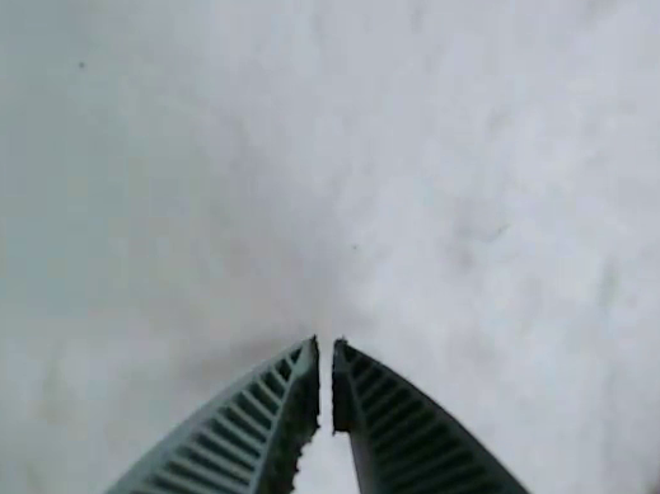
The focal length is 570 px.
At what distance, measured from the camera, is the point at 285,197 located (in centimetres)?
12.7

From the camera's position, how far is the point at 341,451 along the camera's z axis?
5.21 inches

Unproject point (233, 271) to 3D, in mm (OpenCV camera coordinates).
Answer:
(-22, 5, 129)

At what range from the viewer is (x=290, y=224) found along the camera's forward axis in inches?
5.03

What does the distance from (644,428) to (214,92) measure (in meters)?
0.124

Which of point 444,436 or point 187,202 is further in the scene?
point 187,202

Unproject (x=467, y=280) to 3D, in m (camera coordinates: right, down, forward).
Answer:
(0.031, 0.007, 0.128)

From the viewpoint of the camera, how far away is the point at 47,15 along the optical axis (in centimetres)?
12.6

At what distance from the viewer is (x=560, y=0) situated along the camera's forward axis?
0.121 metres

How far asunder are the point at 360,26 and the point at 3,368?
0.111 m

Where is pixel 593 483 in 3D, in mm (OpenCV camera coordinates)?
(62, 56, 132)

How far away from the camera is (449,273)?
128 millimetres

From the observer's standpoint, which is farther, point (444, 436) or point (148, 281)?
point (148, 281)

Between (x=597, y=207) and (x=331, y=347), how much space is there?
0.219ft

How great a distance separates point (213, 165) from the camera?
12.7 centimetres

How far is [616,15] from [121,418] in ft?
0.462

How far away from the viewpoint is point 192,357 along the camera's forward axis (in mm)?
132

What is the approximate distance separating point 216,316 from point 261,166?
0.116 ft

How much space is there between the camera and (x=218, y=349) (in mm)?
131
